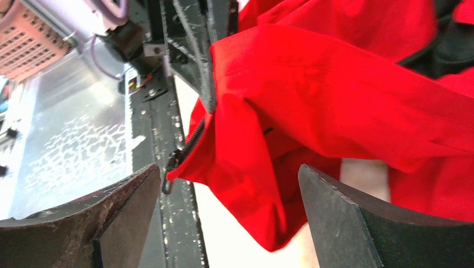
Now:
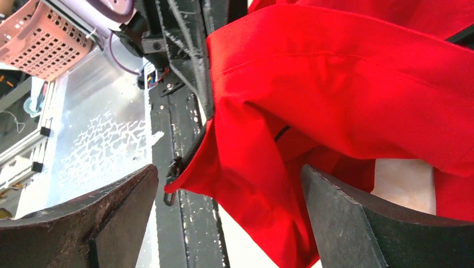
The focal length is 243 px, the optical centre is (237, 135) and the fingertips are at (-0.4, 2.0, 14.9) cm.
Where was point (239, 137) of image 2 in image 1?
[232, 129]
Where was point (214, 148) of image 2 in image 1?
[211, 140]
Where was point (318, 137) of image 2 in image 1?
[297, 135]
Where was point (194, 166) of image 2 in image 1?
[193, 156]
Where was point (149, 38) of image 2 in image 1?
[150, 43]
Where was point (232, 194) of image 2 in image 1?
[223, 182]
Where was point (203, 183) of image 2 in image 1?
[198, 173]
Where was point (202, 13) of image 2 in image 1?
[206, 26]
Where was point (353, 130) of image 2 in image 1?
[324, 131]
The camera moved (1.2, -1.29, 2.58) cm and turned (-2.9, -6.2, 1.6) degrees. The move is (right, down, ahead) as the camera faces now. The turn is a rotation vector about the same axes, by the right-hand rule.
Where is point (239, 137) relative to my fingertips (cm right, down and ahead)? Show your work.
Match in image 1: (232, 129)
Lens distortion: small
Without the rotation = (232, 129) rotated by (2.9, 6.2, -1.6) degrees = (258, 116)
Disparity in y = 116 - 137 = -21 px
Pixels from centre = 116 - 135 = -19 px
Depth = (focal length * move down - pixels from centre * move ahead) / disparity = (243 * (-1.29) - (-19) * 2.58) / (-21) = (-313.47 - (-49.02)) / (-21) = -264.45 / (-21) = 12.6 cm
Right of the camera = (x - centre x) * depth / focal length = (239 - 237) * 12.6 / 243 = 0.1 cm
Down from the camera = (y - centre y) * depth / focal length = (137 - 135) * 12.6 / 243 = 0.1 cm
From the fingertips = (right, down, depth) - fingertips = (0.1, 0.1, 12.6) - (-0.4, 2.0, 14.9) = (0.5, -1.9, -2.3) cm
Between the fingers? no
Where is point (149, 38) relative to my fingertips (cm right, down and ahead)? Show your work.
Match in image 1: (150, 43)
Lens distortion: small
Without the rotation = (150, 43) rotated by (2.9, 6.2, -1.6) degrees = (175, 34)
Disparity in x = 175 - 149 = 26 px
Pixels from centre = 175 - 237 = -62 px
Depth = (focal length * move right - pixels from centre * move ahead) / disparity = (243 * 1.2 - (-62) * 2.58) / 26 = (291.6 - (-159.96)) / 26 = 451.56 / 26 = 17.4 cm
Right of the camera: about -6.4 cm
Down from the camera: about -7.1 cm
From the fingertips = (right, down, depth) - fingertips = (-6.4, -7.1, 17.4) - (-0.4, 2.0, 14.9) = (-6.0, -9.1, 2.5) cm
Between the fingers? no
